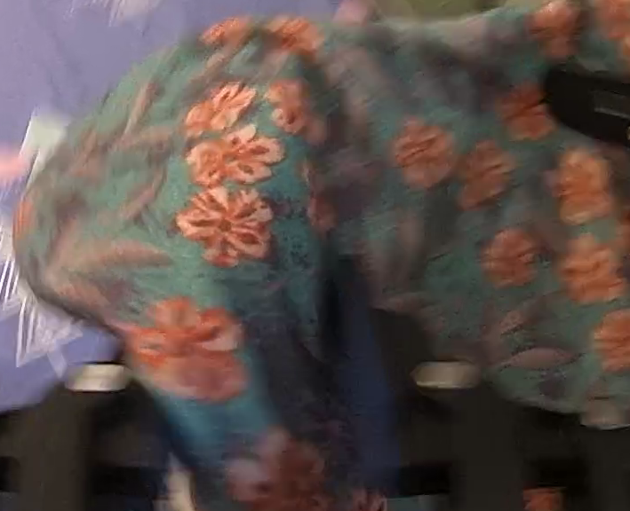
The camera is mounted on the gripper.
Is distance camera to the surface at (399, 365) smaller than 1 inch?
No.
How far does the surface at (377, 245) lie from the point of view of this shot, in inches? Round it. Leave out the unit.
6
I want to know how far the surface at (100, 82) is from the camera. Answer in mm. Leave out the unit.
703
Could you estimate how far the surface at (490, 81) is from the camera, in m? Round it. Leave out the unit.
0.15
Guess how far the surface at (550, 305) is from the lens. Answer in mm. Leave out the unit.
160
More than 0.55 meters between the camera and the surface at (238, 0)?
Yes.
